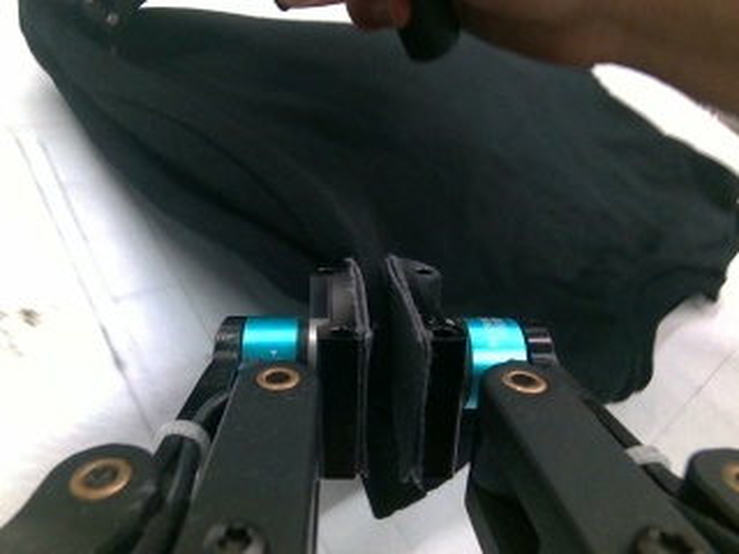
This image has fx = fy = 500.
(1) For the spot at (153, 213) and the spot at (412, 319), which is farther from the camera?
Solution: Probably the spot at (153, 213).
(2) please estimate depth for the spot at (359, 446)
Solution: Approximately 3.3 inches.
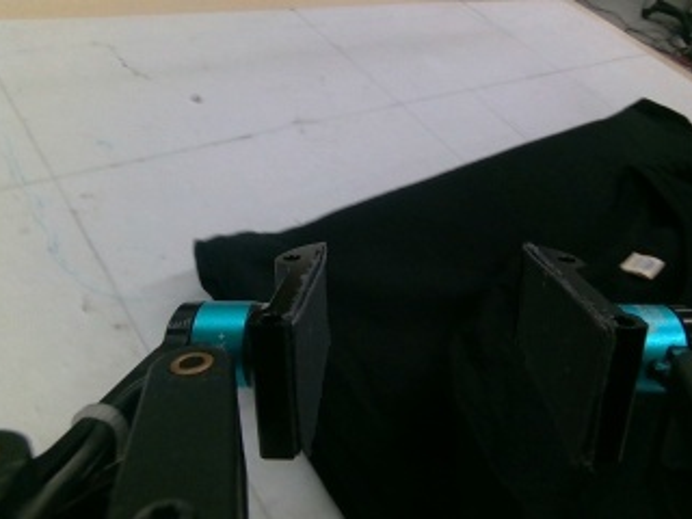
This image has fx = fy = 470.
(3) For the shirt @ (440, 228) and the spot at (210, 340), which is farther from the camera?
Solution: Probably the shirt @ (440, 228).
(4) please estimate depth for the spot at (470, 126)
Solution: Approximately 12.2 inches.
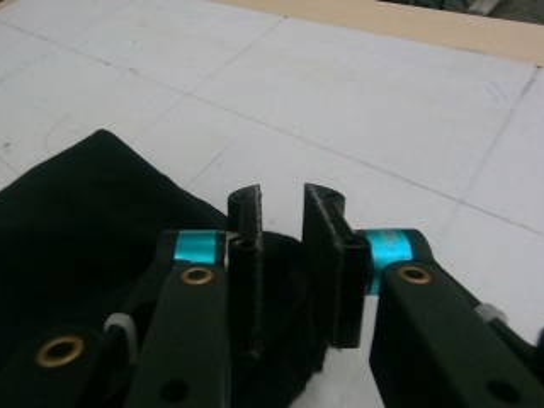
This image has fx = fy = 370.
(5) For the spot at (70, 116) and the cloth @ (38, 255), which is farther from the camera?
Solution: Probably the spot at (70, 116).
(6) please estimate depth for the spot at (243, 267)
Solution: Approximately 3.0 inches.
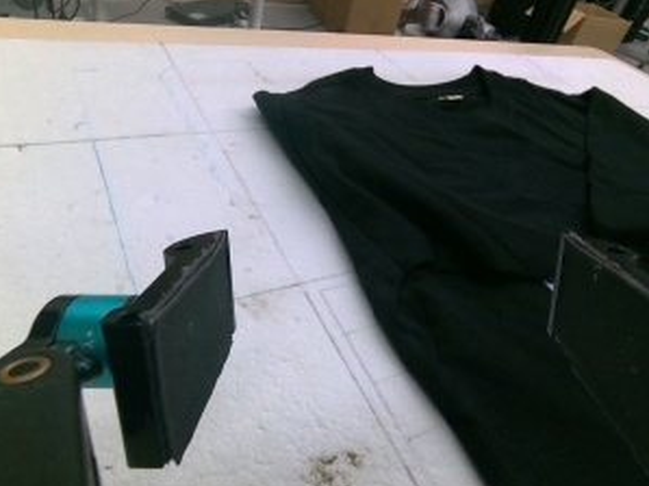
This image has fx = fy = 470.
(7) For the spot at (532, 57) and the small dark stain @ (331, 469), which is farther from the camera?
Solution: Probably the spot at (532, 57).
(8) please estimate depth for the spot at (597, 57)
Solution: Approximately 24.3 inches.
